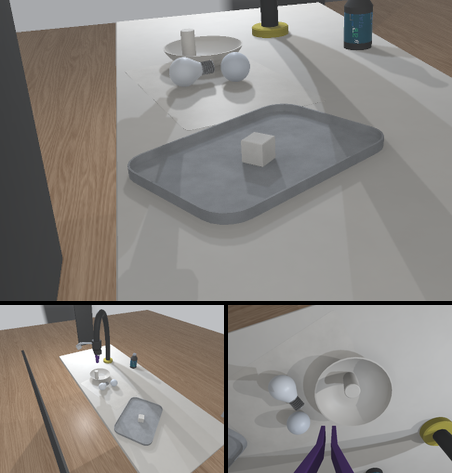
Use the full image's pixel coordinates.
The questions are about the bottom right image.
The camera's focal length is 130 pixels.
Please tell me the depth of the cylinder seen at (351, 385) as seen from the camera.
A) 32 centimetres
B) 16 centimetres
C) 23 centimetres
C
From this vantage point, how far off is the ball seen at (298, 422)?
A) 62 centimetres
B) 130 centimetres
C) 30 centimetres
C
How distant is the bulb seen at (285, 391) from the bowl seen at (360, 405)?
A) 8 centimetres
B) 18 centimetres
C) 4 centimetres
B
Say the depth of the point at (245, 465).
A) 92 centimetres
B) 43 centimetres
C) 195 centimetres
B
